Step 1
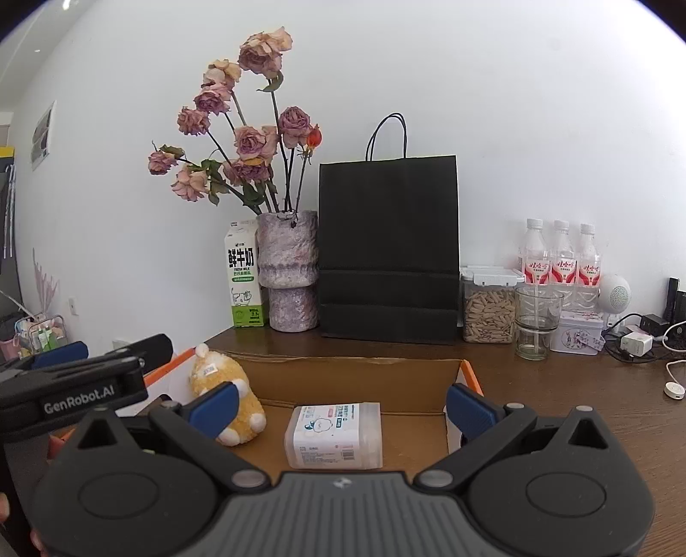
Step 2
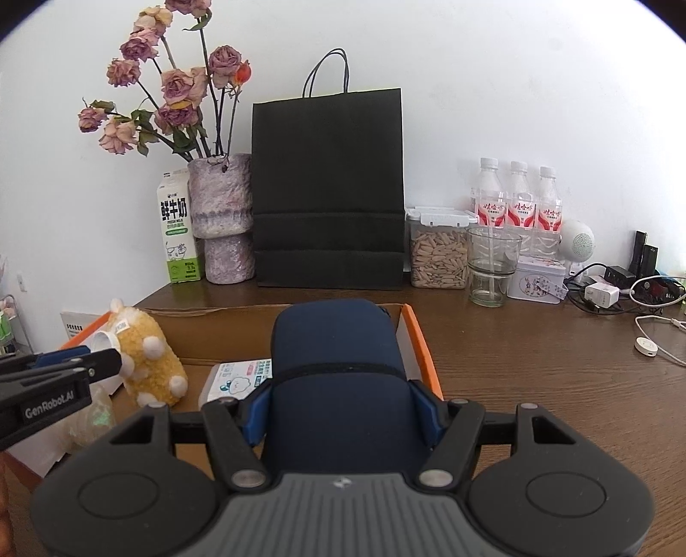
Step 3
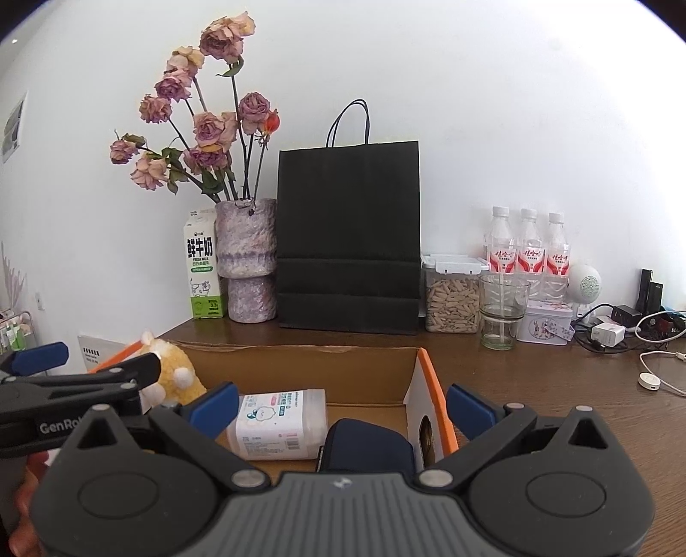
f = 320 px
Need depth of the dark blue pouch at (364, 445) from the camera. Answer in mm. 219 mm
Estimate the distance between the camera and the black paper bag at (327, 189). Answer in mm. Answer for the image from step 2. 482 mm
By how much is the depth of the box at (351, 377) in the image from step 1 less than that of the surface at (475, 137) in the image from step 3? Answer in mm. 177 mm
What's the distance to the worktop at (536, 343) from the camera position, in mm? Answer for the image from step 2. 349 mm
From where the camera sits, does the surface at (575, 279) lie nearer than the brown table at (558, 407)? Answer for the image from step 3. no
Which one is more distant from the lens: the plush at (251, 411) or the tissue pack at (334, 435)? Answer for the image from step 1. the plush
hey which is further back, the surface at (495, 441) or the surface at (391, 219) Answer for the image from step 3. the surface at (391, 219)
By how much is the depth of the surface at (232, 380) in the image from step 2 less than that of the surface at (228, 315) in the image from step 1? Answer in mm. 594 mm
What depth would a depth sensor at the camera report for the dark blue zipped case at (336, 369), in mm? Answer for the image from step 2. 124 mm
